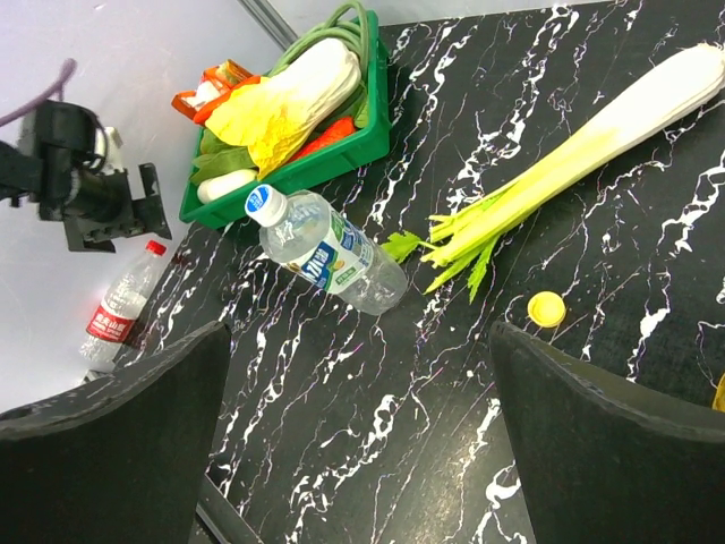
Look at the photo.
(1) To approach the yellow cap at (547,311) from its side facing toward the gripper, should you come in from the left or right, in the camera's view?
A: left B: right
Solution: A
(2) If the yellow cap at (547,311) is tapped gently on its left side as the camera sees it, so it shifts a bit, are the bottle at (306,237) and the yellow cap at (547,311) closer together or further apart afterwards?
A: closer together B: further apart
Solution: B
